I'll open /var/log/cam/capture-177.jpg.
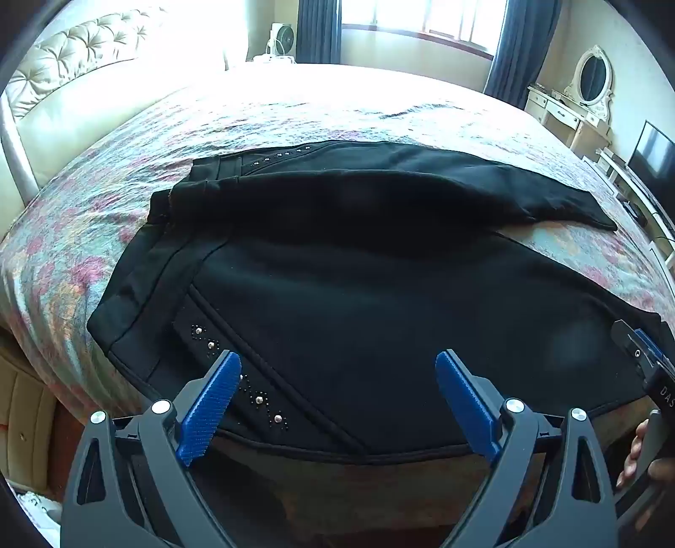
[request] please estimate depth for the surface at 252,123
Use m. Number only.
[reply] 0.435
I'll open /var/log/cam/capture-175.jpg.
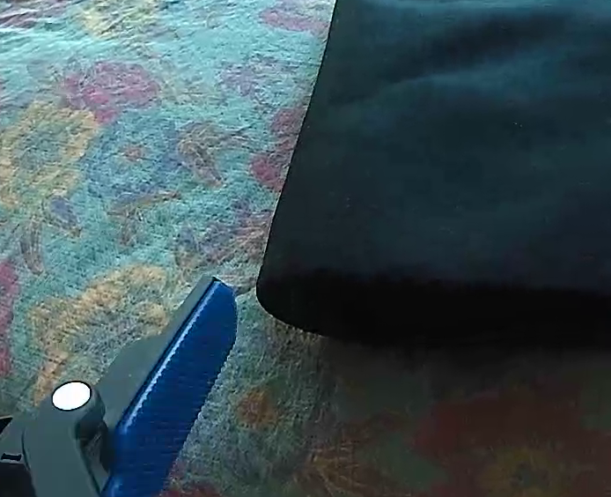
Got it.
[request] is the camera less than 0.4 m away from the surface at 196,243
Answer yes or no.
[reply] Yes
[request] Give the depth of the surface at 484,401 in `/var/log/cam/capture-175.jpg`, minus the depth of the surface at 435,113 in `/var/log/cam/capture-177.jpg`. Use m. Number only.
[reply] -0.397
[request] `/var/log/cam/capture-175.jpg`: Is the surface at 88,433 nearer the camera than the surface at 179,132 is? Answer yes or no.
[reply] Yes
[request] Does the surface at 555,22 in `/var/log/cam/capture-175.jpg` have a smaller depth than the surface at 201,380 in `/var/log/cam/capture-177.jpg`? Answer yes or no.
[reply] No
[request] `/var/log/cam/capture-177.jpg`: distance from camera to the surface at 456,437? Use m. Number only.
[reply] 0.129
